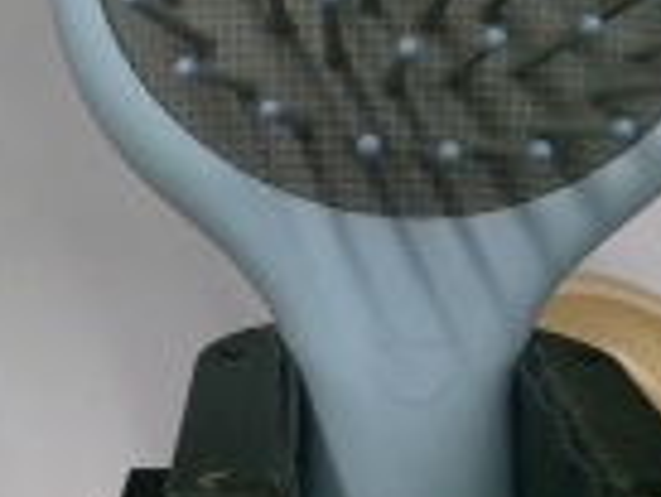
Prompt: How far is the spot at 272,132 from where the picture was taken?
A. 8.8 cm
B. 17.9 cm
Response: A

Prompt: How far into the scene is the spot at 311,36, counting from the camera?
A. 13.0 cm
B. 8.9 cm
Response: B

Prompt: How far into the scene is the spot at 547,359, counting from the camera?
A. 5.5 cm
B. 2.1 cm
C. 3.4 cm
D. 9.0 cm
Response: D

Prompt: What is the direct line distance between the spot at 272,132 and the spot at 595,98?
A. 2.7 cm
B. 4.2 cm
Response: A

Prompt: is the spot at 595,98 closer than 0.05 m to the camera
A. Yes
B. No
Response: B

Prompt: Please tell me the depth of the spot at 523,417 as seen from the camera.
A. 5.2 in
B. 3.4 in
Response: B

